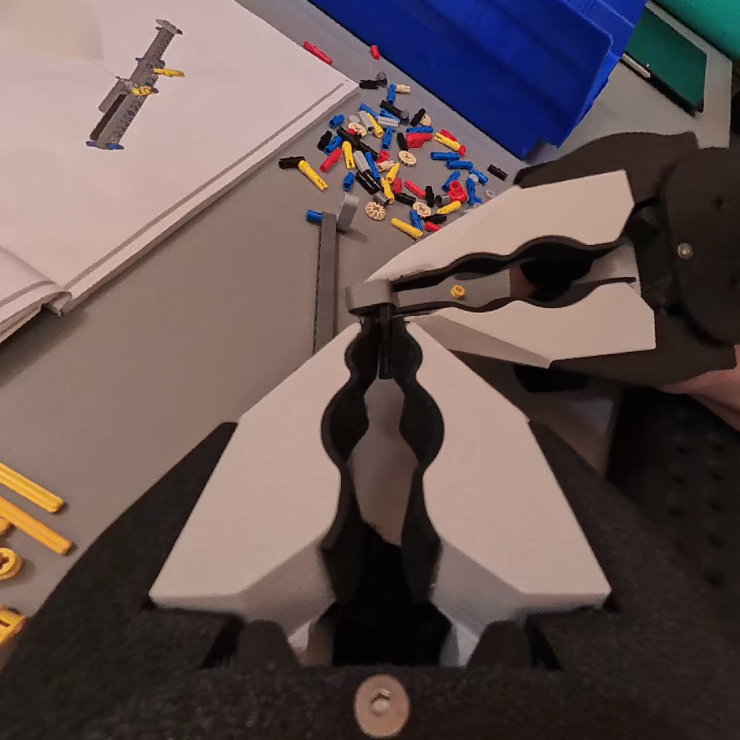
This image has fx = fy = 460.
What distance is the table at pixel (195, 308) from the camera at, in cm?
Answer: 21.0 centimetres
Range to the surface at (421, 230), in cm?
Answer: 29.0 centimetres
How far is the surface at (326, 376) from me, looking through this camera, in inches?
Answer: 4.3 inches
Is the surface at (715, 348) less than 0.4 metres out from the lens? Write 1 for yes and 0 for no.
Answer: 1
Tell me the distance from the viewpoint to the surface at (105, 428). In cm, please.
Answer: 17.1 centimetres
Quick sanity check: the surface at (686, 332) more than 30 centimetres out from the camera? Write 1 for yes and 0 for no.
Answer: 0
